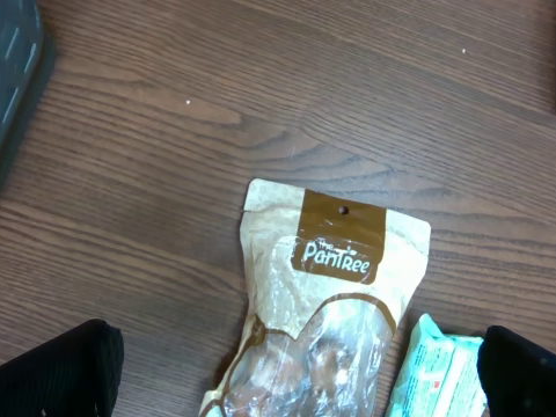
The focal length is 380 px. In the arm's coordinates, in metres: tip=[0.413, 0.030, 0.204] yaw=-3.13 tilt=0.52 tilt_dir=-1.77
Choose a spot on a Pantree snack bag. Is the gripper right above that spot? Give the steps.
Pantree snack bag: pixel (335, 249)
Spot straight below the gripper: (266, 267)
Error right in the image ≈ 0.051 m
Error up in the image ≈ 0.013 m
Image right, in the arm's axes = (cos(yaw), sin(yaw)) = (cos(-3.13), sin(-3.13)) = (-1.000, -0.012)
Image up, in the arm's axes = (-sin(yaw), cos(yaw)) = (0.012, -1.000)
Move = error right × image right + error up × image up = 0.051 × (-1.000, -0.012) + 0.013 × (0.012, -1.000) = (-0.051, -0.014) m
New position = tip + move = (0.413, 0.030) + (-0.051, -0.014) = (0.362, 0.016) m
Length of the move = √((-0.051)² + (-0.014)²) = 0.053 m
Lined up (within 0.02 m)? 0.053 ≥ 0.02, so no
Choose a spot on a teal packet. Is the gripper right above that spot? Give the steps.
Teal packet: pixel (438, 392)
Spot straight below the gripper: (266, 267)
Error right in the image ≈ 0.133 m
Error up in the image ≈ -0.096 m
Image right, in the arm's axes = (cos(yaw), sin(yaw)) = (cos(-3.13), sin(-3.13)) = (-1.000, -0.012)
Image up, in the arm's axes = (-sin(yaw), cos(yaw)) = (0.012, -1.000)
Move = error right × image right + error up × image up = 0.133 × (-1.000, -0.012) + (-0.096) × (0.012, -1.000) = (-0.134, 0.094) m
New position = tip + move = (0.413, 0.030) + (-0.134, 0.094) = (0.279, 0.124) m
Length of the move = √((-0.134)² + 0.094²) = 0.164 m
Lined up (within 0.02 m)? 0.164 ≥ 0.02, so no
